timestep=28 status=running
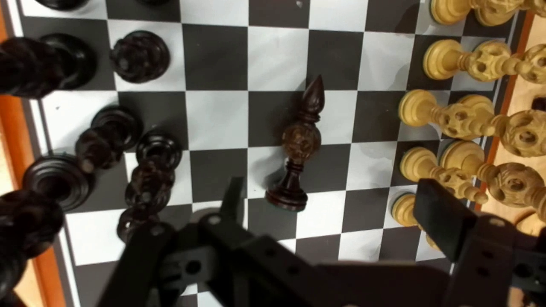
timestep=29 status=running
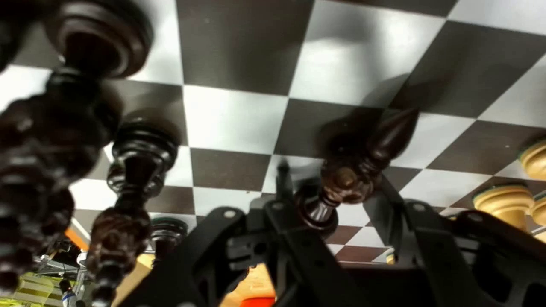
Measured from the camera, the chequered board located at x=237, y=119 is 131 millimeters away.
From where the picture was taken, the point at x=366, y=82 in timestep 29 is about 114 millimeters away.
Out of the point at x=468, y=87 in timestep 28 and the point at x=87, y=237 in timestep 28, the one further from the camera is the point at x=468, y=87 in timestep 28.
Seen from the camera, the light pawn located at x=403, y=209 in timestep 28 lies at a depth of 259 millimeters.
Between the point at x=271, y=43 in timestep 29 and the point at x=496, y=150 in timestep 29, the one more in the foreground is the point at x=271, y=43 in timestep 29.
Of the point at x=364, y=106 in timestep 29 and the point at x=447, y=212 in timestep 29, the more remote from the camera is the point at x=447, y=212 in timestep 29.
